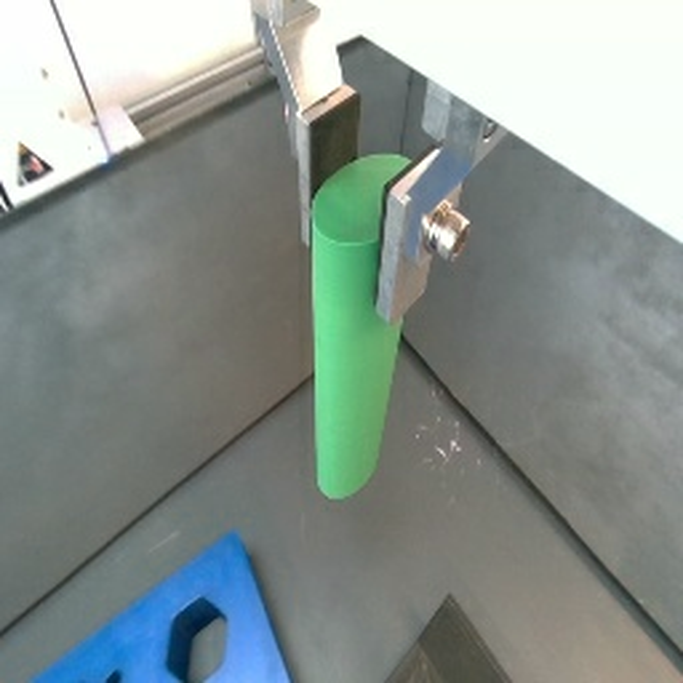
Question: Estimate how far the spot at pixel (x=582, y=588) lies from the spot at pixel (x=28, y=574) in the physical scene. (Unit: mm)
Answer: 454

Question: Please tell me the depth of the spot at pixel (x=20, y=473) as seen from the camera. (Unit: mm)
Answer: 332

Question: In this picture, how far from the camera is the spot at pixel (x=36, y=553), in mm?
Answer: 339

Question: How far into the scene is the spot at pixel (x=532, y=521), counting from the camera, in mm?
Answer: 366

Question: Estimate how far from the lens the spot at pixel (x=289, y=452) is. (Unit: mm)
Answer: 406

